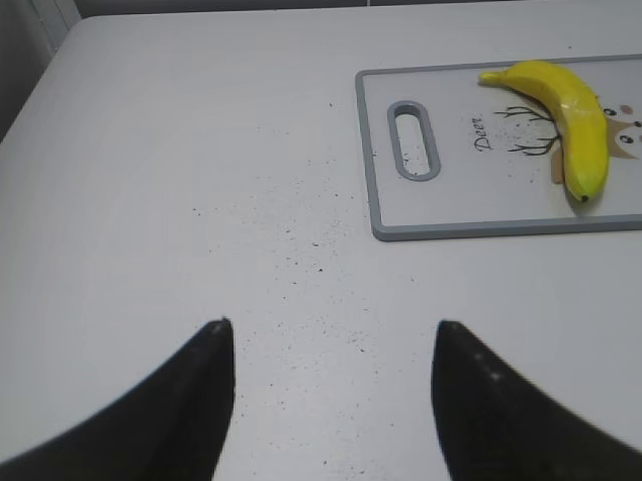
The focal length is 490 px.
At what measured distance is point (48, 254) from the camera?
41.3 cm

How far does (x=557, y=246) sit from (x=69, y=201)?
1.368ft

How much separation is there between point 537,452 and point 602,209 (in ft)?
1.298

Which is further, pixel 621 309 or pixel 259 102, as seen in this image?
pixel 259 102

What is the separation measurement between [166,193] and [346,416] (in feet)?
0.828

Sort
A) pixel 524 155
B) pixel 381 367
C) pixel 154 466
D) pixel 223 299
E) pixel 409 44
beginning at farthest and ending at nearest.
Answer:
pixel 409 44 → pixel 524 155 → pixel 223 299 → pixel 381 367 → pixel 154 466

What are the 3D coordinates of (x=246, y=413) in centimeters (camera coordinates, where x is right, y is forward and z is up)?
(-4.9, 32.8, -11.3)

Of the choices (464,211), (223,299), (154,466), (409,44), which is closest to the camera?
(154,466)

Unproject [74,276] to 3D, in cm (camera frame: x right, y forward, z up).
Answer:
(-19.5, 39.9, -2.8)

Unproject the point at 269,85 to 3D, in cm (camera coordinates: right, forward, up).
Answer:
(-5.6, 53.6, 16.9)

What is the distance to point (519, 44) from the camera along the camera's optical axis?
1.833ft

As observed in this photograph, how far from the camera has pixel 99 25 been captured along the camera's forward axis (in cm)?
62.4

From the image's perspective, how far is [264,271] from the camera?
1.291 ft

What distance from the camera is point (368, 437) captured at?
1.037ft

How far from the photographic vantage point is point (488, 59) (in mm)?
546

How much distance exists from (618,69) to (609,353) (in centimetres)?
32.8

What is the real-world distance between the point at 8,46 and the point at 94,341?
1.416ft

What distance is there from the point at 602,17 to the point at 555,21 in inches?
2.20

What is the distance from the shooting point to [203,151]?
47.9 centimetres

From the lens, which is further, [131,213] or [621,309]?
[131,213]

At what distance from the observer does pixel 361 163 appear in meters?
0.459

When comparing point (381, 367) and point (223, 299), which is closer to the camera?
point (381, 367)

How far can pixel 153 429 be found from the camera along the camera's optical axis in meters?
0.074
